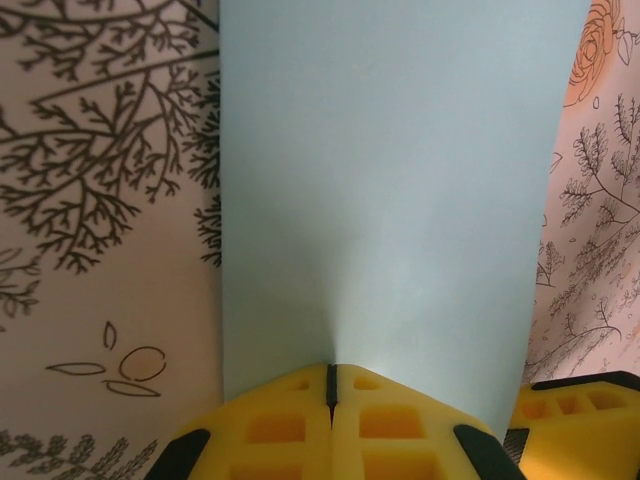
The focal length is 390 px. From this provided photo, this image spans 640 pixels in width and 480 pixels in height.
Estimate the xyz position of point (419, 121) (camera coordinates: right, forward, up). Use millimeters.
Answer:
(19, 75, 23)

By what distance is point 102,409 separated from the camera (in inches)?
2.57

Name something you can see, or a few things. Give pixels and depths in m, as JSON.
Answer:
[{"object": "paper", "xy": [400, 180], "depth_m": 0.079}]

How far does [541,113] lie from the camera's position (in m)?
0.094

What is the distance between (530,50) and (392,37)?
39 mm

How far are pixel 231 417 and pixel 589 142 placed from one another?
128mm

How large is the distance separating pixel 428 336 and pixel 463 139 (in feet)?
0.170

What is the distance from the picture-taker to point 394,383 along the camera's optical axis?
79 millimetres

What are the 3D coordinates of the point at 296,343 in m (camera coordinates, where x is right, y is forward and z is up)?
(-0.006, 0.081, -0.021)

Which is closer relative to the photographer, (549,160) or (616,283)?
(549,160)

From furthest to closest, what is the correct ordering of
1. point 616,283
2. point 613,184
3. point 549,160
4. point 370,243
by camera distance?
point 616,283 > point 613,184 > point 549,160 > point 370,243

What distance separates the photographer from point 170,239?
0.060 m

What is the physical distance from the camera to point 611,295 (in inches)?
7.65

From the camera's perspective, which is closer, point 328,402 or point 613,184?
point 328,402

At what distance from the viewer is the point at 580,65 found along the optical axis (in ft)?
0.333

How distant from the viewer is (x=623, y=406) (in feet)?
0.441

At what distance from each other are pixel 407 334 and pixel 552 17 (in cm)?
8.0

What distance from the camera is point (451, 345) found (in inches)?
4.37
